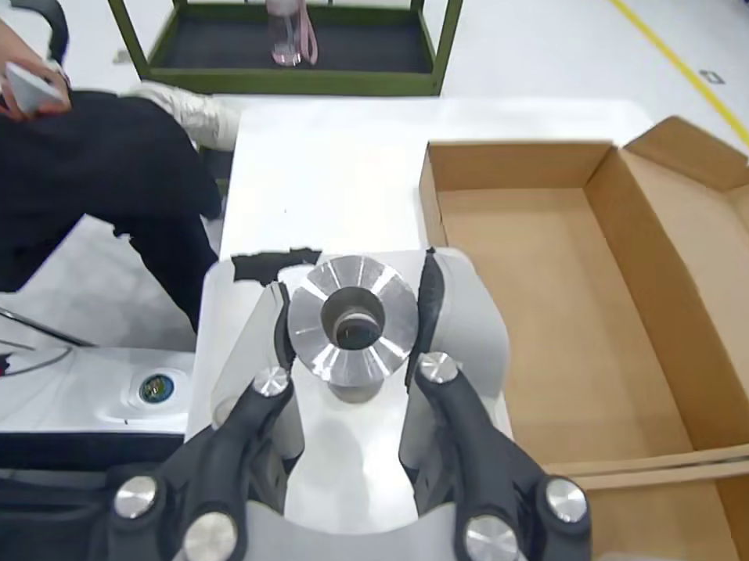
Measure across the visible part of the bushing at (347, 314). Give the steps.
Physical span ≈ 3.8 cm
Opposite edges: (306, 275), (400, 366)
Span in pixels = √((400 - 306)² + (366 - 275)²) = 131 px
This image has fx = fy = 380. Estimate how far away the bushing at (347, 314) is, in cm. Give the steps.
Depth = focal length × physical span / span in pixels = 380 × 3.8 / 131 = 11.0 cm
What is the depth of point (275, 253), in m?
0.276
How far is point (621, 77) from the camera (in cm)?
162.6
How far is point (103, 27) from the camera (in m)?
1.624
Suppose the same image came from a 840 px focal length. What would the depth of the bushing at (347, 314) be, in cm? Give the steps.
Depth = focal length × physical span / span in pixels = 840 × 3.8 / 131 = 24.4 cm
